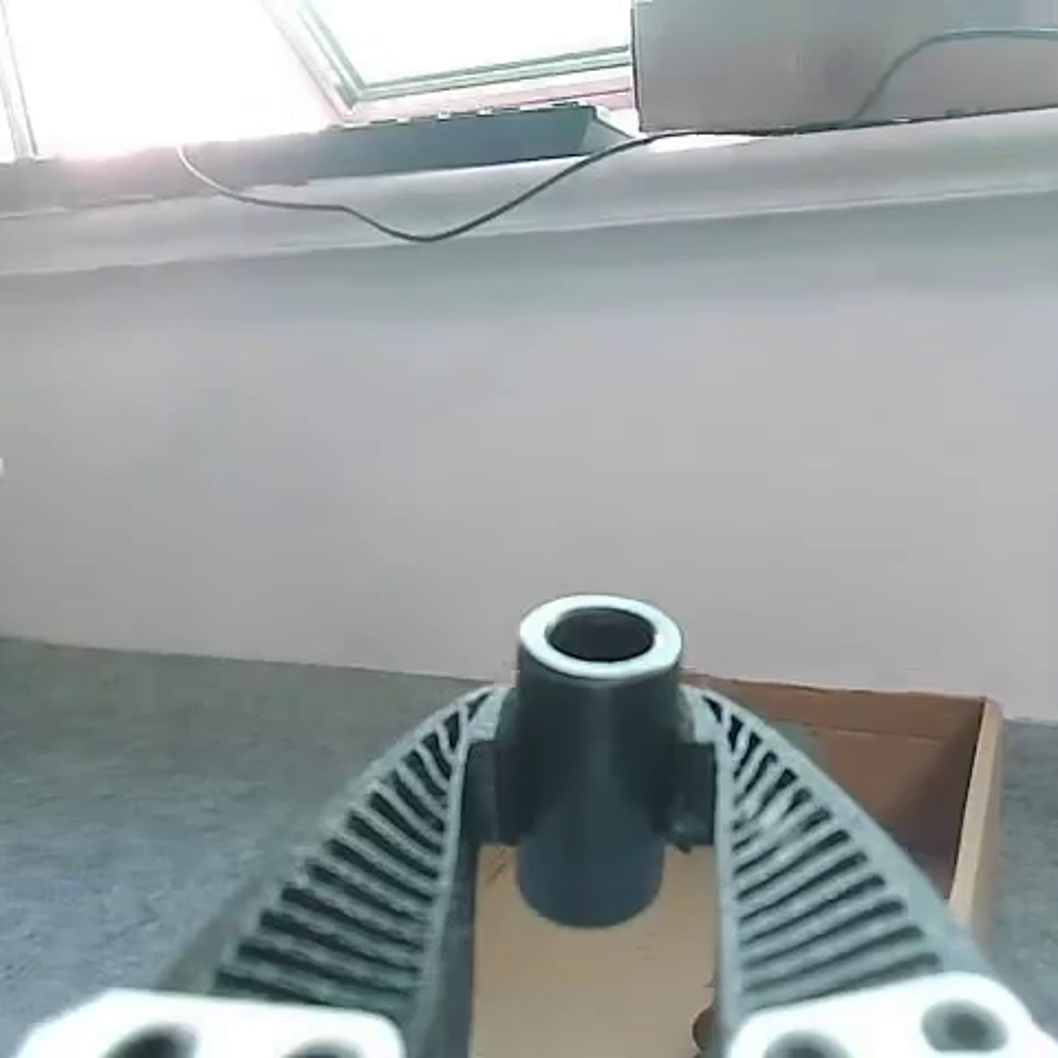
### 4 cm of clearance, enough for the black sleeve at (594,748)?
yes

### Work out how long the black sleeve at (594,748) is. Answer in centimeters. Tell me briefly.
It's about 3.9 cm long.

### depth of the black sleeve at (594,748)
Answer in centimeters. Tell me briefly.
I'd estimate 11.0 cm.

